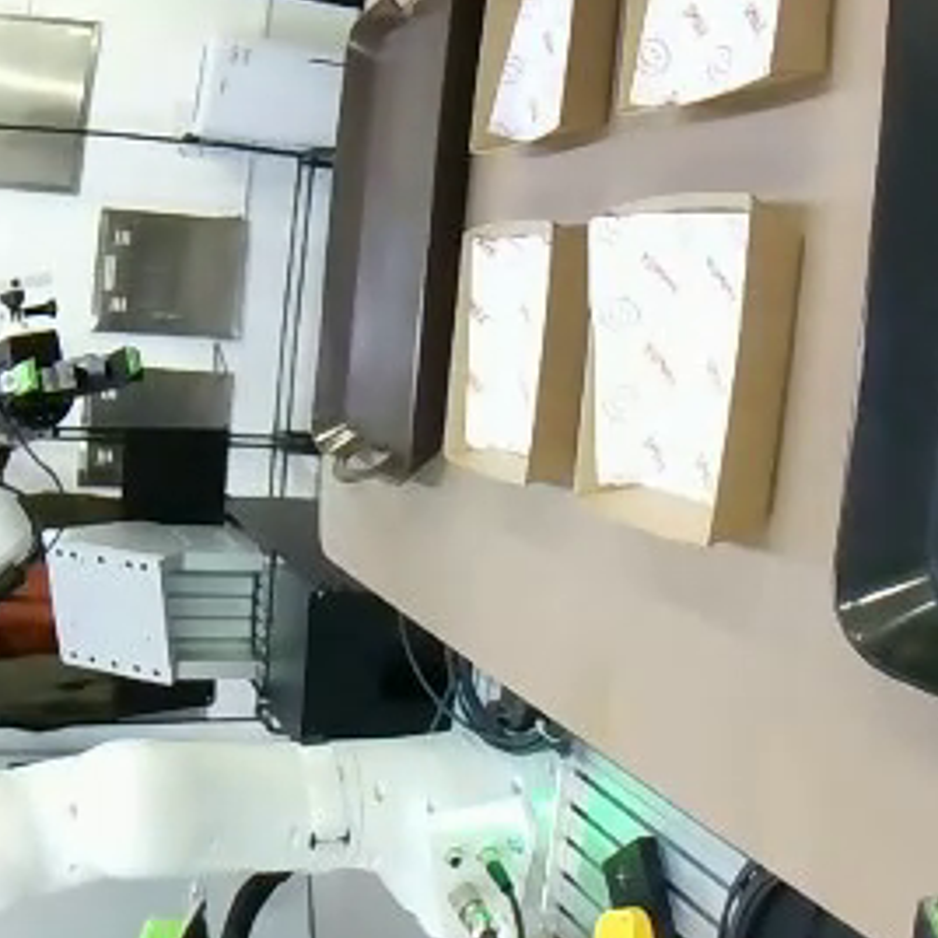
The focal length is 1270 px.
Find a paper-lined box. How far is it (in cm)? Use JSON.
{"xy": [691, 274], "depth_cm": 53.2}
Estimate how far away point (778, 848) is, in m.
0.51
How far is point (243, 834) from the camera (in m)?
0.97
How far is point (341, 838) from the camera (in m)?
1.01
